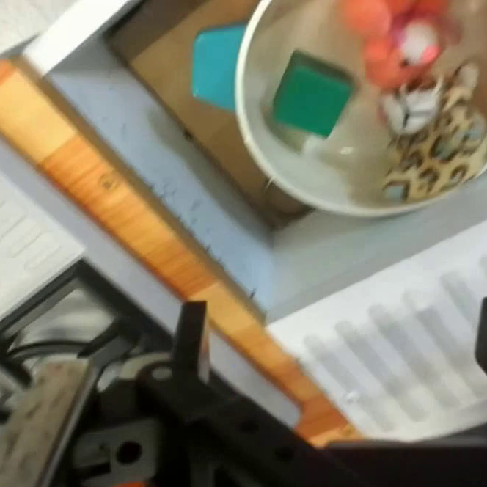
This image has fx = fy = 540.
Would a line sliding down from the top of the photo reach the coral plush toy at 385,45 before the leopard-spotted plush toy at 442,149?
Yes.
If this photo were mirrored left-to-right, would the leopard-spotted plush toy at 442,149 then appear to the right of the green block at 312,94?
No.
